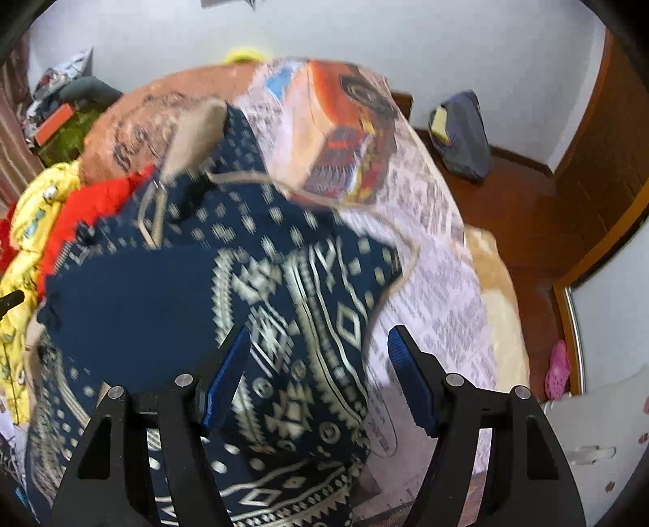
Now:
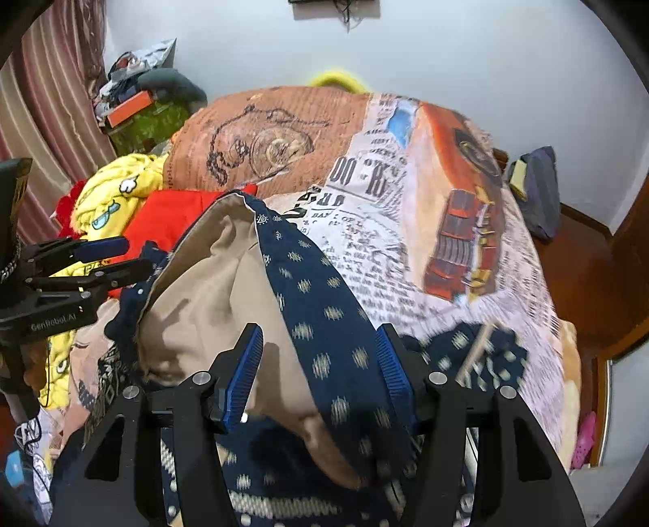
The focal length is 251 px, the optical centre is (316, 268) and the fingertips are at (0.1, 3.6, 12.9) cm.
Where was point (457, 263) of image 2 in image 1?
[331, 185]
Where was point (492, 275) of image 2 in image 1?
[373, 192]
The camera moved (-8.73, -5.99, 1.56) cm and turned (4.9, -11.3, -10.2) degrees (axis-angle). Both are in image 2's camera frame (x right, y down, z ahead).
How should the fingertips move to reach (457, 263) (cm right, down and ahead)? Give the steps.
In image 1: (331, 185)
Lens distortion: too large to triangulate
Depth ≈ 28.5 cm
Right of the camera ≈ 18.1 cm
Down from the camera ≈ -0.6 cm
Offset = (right, down, depth) - fingertips = (18.1, -0.6, 28.5) - (0.1, 3.6, 12.9) = (18.0, -4.2, 15.6) cm
If I closed now, would that point be between the fingertips? no
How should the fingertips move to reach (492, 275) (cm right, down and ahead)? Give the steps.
In image 1: (373, 192)
Lens distortion: too large to triangulate
Depth ≈ 26.9 cm
Right of the camera ≈ 22.9 cm
Down from the camera ≈ 1.0 cm
Offset = (right, down, depth) - fingertips = (22.9, 1.0, 26.9) - (0.1, 3.6, 12.9) = (22.8, -2.6, 14.0) cm
If I closed now, would that point be between the fingertips? no
